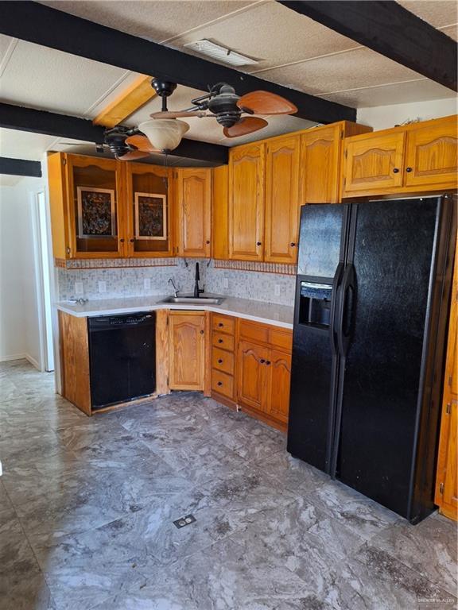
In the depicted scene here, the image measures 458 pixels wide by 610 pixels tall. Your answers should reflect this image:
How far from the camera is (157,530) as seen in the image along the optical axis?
225 centimetres

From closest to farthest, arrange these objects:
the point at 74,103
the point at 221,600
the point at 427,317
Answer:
the point at 221,600, the point at 427,317, the point at 74,103

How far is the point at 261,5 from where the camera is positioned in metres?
1.61

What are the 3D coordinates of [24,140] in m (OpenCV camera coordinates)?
(-1.73, -1.39, 3.50)

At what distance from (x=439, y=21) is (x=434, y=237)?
929 mm

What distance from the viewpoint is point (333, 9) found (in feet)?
4.34

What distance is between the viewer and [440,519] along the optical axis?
2.37 meters

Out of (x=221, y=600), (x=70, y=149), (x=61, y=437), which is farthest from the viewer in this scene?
(x=70, y=149)

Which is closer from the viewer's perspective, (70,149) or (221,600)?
(221,600)

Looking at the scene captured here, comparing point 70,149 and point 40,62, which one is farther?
point 70,149

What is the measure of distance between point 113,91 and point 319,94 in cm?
130

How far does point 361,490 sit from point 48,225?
3.50m

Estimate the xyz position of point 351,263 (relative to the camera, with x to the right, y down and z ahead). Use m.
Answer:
(0.72, -0.24, 2.42)

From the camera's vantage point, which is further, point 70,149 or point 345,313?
point 70,149

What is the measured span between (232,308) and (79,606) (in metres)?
2.46

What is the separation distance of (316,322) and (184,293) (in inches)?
87.4

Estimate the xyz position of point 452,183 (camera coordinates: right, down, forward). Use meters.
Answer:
(1.24, -0.68, 2.31)

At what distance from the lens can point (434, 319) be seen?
2.17 metres

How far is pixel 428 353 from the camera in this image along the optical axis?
7.15 ft

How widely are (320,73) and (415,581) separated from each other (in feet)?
8.60

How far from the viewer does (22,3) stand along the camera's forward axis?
161 cm

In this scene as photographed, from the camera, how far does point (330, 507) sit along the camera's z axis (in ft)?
8.05

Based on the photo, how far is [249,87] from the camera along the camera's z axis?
234 cm
